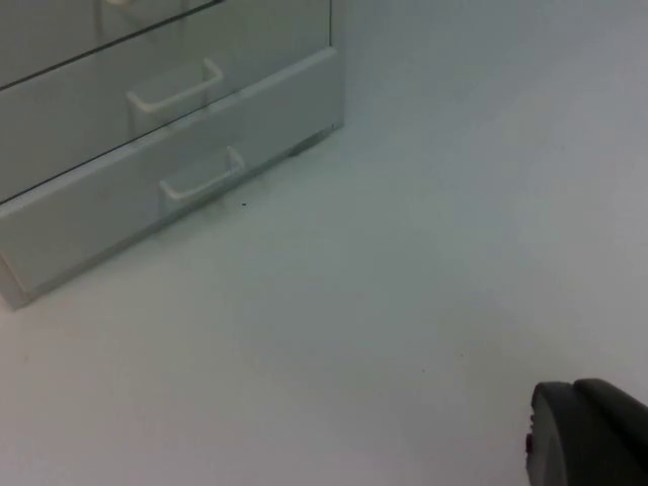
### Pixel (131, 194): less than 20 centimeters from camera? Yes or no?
No

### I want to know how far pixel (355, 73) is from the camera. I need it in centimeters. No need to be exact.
68 centimeters

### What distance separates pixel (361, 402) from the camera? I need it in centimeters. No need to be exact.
42 centimeters

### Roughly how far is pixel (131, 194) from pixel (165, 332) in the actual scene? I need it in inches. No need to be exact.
4 inches

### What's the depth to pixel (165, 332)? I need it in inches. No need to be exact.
18 inches

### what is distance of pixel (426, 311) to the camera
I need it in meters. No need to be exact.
0.47 meters

